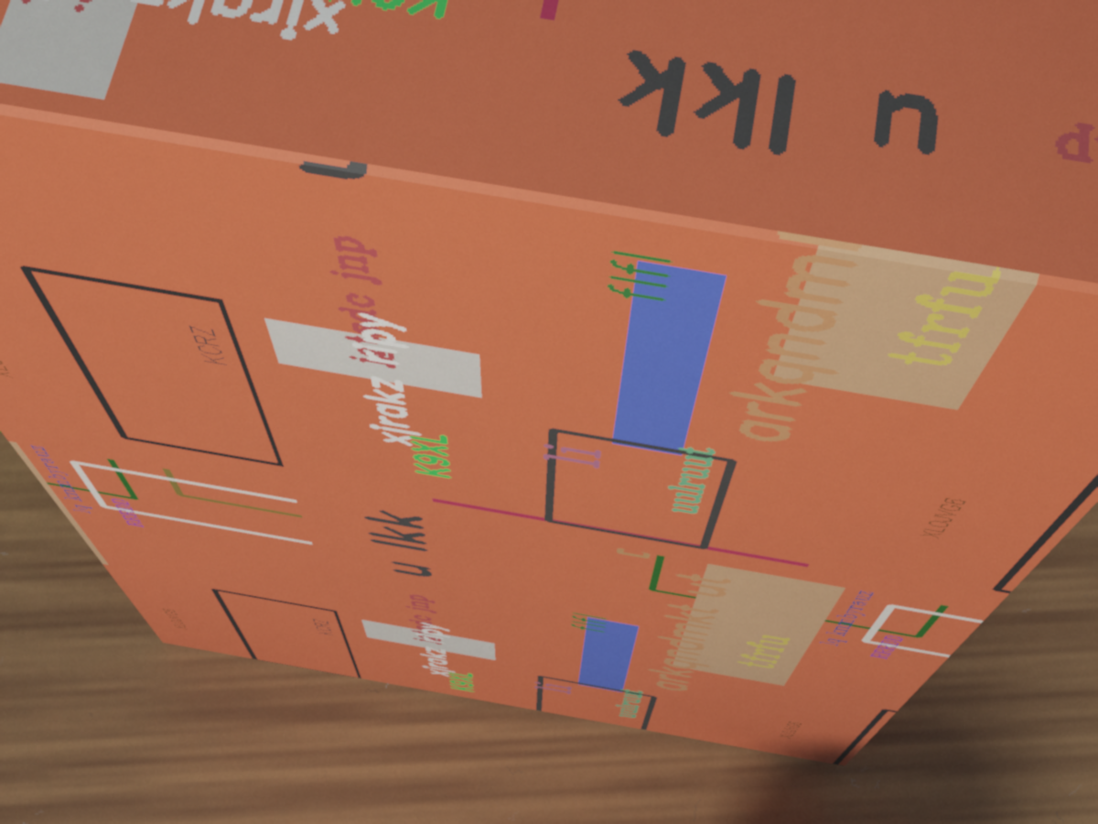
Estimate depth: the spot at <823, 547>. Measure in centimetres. 23.4 cm.
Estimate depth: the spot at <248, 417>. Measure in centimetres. 22.8 cm.
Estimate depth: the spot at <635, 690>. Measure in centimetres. 33.0 cm.
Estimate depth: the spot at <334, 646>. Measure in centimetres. 34.2 cm.
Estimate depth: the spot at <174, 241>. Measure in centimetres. 18.2 cm.
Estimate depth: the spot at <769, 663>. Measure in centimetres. 29.4 cm.
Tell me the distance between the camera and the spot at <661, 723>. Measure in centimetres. 35.3 cm.
